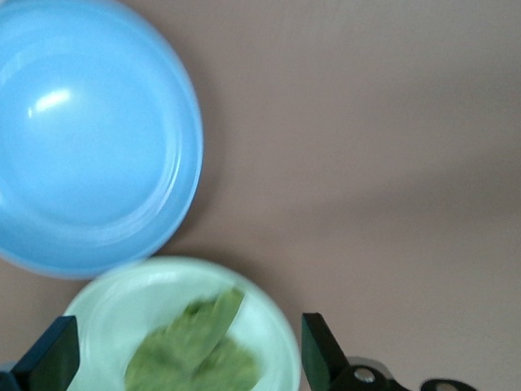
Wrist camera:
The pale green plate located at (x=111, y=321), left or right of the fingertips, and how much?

Left by 7.3 centimetres

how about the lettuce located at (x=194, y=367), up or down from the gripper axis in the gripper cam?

Down

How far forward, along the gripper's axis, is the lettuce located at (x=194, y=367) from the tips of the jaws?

Roughly 13.0 centimetres

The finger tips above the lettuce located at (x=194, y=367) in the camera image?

Yes

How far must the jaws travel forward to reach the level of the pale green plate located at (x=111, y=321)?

Roughly 13.6 centimetres

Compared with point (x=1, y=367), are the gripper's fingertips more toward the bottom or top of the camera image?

Top

